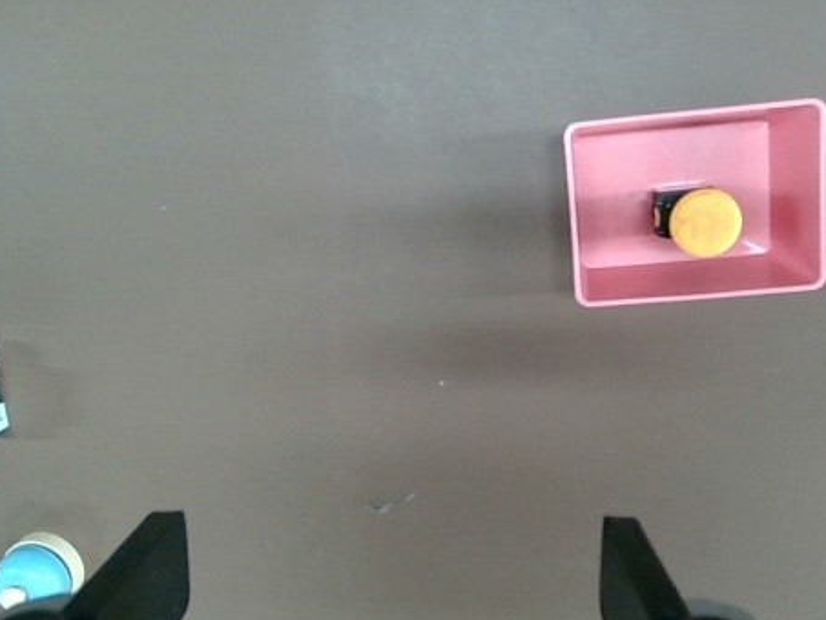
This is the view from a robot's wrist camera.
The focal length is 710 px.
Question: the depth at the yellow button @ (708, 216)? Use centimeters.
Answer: 39.2

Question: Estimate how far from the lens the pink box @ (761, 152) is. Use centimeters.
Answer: 46.3

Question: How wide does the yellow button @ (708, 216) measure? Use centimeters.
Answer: 3.9

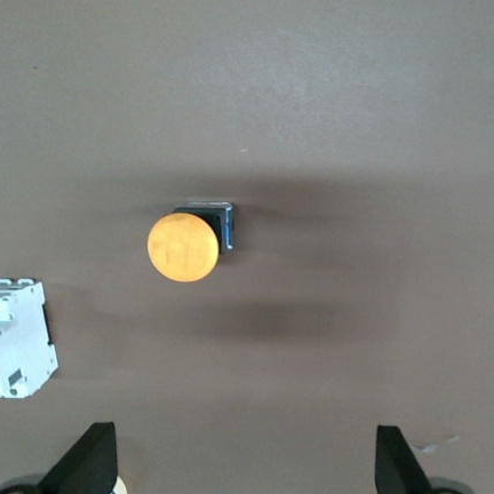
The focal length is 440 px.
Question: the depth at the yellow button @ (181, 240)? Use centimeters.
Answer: 24.1

